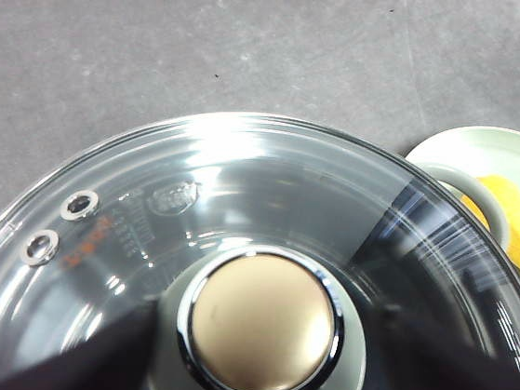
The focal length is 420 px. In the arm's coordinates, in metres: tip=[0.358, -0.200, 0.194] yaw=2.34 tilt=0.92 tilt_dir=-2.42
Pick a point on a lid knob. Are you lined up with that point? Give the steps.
Lid knob: at (262, 328)
Spot straight below the gripper: (267, 309)
Gap right in the picture ≈ -0.002 m
Gap up in the picture ≈ -0.011 m
Picture right, in the arm's axes = (cos(yaw), sin(yaw)) = (cos(2.34), sin(2.34)) = (-0.696, 0.718)
Picture up, in the arm's axes = (-sin(yaw), cos(yaw)) = (-0.718, -0.696)
Move = gap right × picture right + gap up × picture up = -0.002 × (-0.696, 0.718) + (-0.011) × (-0.718, -0.696) = (0.009, 0.006) m
Goal = tip + move = (0.358, -0.200) + (0.009, 0.006) = (0.367, -0.194) m
Length of the move = √(0.009² + 0.006²) = 0.011 m
Lined up (within 0.02 m)? 0.011 < 0.02, so yes
